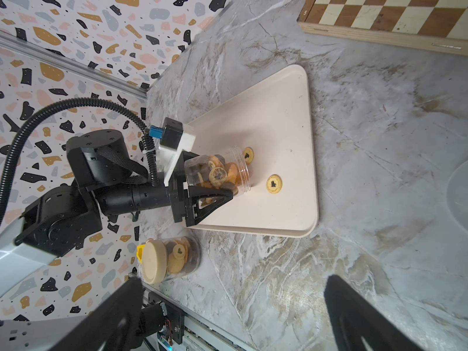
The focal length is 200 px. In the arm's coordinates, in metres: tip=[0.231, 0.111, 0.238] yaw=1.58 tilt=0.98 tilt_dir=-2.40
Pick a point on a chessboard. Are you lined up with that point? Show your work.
Chessboard: pixel (398, 21)
Spot straight below the gripper: (361, 244)
Offset right in the image: about 0.070 m
Offset up in the image: about 0.234 m
Image right, in the arm's axes = (cos(yaw), sin(yaw)) = (cos(1.58), sin(1.58)) = (-0.009, 1.000)
Image up, in the arm's axes = (-sin(yaw), cos(yaw)) = (-1.000, -0.009)
Move = offset right * image right + offset up * image up = 0.070 * (-0.009, 1.000) + 0.234 * (-1.000, -0.009) = (-0.235, 0.068) m
Target = tip + move = (0.231, 0.111) + (-0.235, 0.068) = (-0.004, 0.179) m
Distance to move = sqrt((-0.235)^2 + 0.068^2) = 0.245 m
Lined up (within 0.02 m)? 0.245 >= 0.02, so no
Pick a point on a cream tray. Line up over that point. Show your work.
Cream tray: pixel (286, 121)
Spot straight below the gripper: (361, 244)
Offset right in the image: about -0.089 m
Offset up in the image: about 0.184 m
Image right, in the arm's axes = (cos(yaw), sin(yaw)) = (cos(1.58), sin(1.58)) = (-0.009, 1.000)
Image up, in the arm's axes = (-sin(yaw), cos(yaw)) = (-1.000, -0.009)
Move = offset right * image right + offset up * image up = -0.089 * (-0.009, 1.000) + 0.184 * (-1.000, -0.009) = (-0.183, -0.091) m
Target = tip + move = (0.231, 0.111) + (-0.183, -0.091) = (0.048, 0.020) m
Distance to move = sqrt((-0.183)^2 + (-0.091)^2) = 0.204 m
Lined up already (within 0.02 m)? 0.204 >= 0.02, so no
